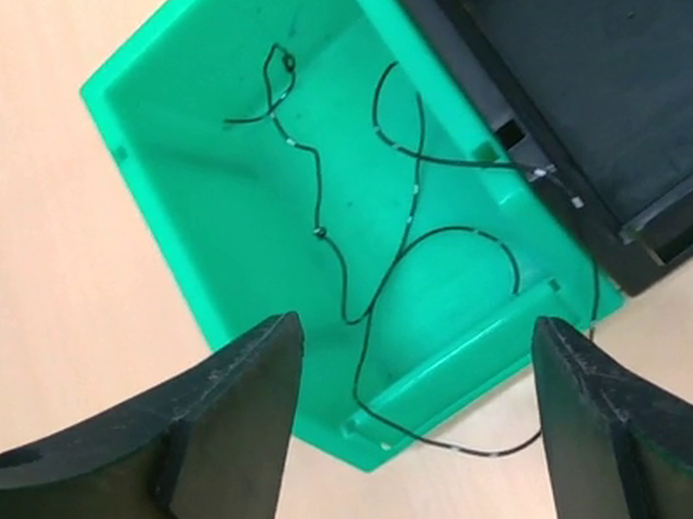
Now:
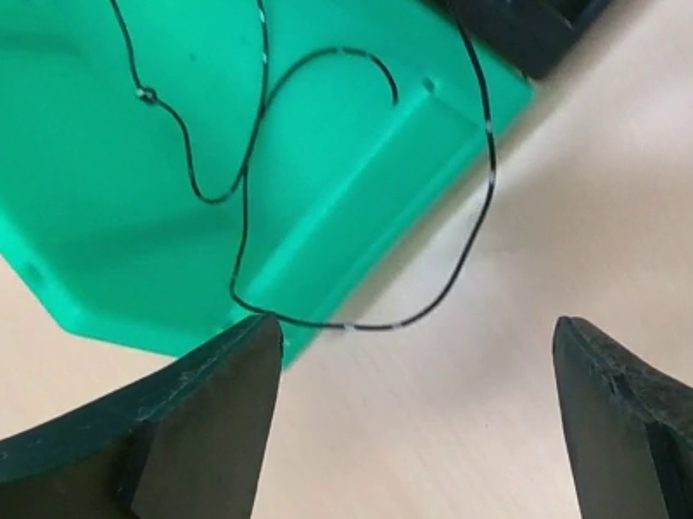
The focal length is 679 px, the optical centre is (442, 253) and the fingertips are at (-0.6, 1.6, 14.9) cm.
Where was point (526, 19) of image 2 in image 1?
[633, 256]
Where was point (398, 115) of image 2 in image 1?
[528, 302]
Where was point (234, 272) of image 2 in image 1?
[354, 380]
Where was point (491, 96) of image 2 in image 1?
[599, 304]
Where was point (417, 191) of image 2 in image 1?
[524, 357]
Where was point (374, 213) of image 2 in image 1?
[488, 367]
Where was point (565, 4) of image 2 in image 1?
[662, 250]
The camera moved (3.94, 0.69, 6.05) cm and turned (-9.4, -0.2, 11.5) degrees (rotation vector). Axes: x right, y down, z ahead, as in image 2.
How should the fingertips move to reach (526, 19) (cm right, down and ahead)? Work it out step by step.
Same point in image 1: (633, 256)
Lens distortion: small
With the camera's turn undone = (633, 256) rotated by (9.4, 0.2, -11.5) degrees = (624, 105)
Shift in x = 624 - 526 = 98 px
Pixels from centre = 624 - 442 = 182 px
Depth = (focal length · move right - pixels from centre · move ahead) / shift = (679 · 3.94 - 182 · 6.05) / 98 = (2675.26 - 1101.1) / 98 = 1574.16 / 98 = 16.1 cm
Right of the camera = (x - centre x) · depth / focal length = (526 - 442) · 16.1 / 679 = 2.0 cm
Down from the camera = (y - centre y) · depth / focal length = (19 - 253) · 16.1 / 679 = -5.5 cm
From the fingertips = (right, down, depth) - fingertips = (2.0, -5.5, 16.1) - (-0.6, 1.6, 14.9) = (2.6, -7.1, 1.2) cm
If I closed now, would that point be between the fingertips? no
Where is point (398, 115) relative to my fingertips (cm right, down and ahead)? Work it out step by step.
Same point in image 1: (528, 302)
Lens distortion: small
With the camera's turn undone = (528, 302) rotated by (9.4, 0.2, -11.5) degrees = (528, 173)
Shift in x = 528 - 398 = 130 px
Pixels from centre = 528 - 442 = 86 px
Depth = (focal length · move right - pixels from centre · move ahead) / shift = (679 · 3.94 - 86 · 6.05) / 130 = (2675.26 - 520.3) / 130 = 2154.96 / 130 = 16.6 cm
Right of the camera = (x - centre x) · depth / focal length = (398 - 442) · 16.6 / 679 = -1.1 cm
Down from the camera = (y - centre y) · depth / focal length = (115 - 253) · 16.6 / 679 = -3.4 cm
From the fingertips = (right, down, depth) - fingertips = (-1.1, -3.4, 16.6) - (-0.6, 1.6, 14.9) = (-0.5, -5.0, 1.7) cm
If I closed now, would that point be between the fingertips? no
